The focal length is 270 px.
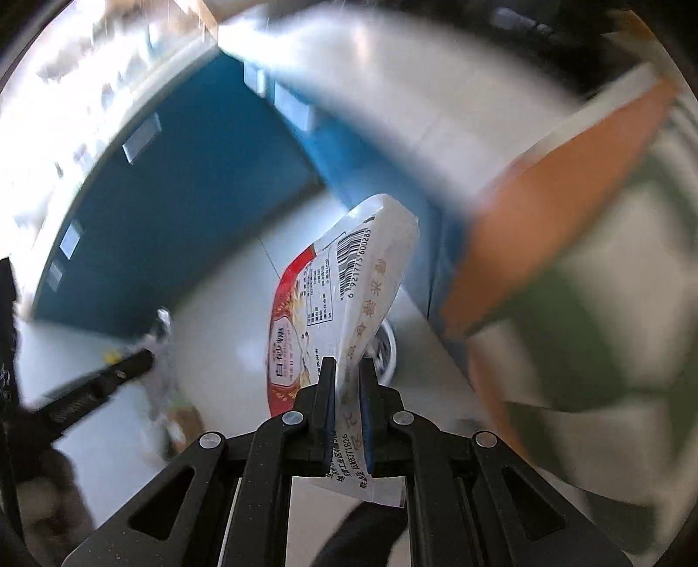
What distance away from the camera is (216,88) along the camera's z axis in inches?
18.87

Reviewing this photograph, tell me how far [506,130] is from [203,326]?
122.9 centimetres

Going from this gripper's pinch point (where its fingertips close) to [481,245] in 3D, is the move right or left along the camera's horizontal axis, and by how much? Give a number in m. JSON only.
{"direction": "right", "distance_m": 0.072}

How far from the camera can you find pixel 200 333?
3.504 feet

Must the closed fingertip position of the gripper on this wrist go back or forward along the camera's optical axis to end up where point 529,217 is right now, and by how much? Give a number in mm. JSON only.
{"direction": "back", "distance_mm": 44}

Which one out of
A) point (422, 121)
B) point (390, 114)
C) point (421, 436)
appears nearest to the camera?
point (421, 436)

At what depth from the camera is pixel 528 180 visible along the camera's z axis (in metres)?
0.080

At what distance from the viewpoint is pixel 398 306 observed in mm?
841

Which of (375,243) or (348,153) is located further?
(348,153)

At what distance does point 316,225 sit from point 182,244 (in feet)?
1.737

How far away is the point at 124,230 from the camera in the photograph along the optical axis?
0.642 meters

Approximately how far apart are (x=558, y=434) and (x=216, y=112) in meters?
0.882

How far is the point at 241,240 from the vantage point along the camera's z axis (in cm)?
106.1

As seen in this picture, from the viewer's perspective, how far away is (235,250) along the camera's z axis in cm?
108.7

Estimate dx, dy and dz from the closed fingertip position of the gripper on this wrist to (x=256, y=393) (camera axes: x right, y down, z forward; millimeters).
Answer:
(-341, 331, 800)

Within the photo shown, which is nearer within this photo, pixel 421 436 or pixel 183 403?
pixel 421 436

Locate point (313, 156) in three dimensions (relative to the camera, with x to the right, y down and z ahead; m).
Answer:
(-0.093, -0.389, 0.676)

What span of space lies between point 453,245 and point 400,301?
0.650 m

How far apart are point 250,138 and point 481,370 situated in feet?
2.728

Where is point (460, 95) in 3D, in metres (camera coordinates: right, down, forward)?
(0.056, -0.099, 0.097)

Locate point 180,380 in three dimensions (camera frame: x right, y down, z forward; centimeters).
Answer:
(-78.3, 40.1, 104.6)

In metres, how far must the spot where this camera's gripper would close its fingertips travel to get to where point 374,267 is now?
0.053

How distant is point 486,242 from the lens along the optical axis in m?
0.124

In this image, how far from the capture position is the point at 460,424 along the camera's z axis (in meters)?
0.704

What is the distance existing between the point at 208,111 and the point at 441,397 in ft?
3.484

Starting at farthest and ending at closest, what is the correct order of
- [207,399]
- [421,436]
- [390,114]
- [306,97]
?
1. [207,399]
2. [306,97]
3. [390,114]
4. [421,436]

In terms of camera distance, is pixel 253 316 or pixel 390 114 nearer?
pixel 390 114
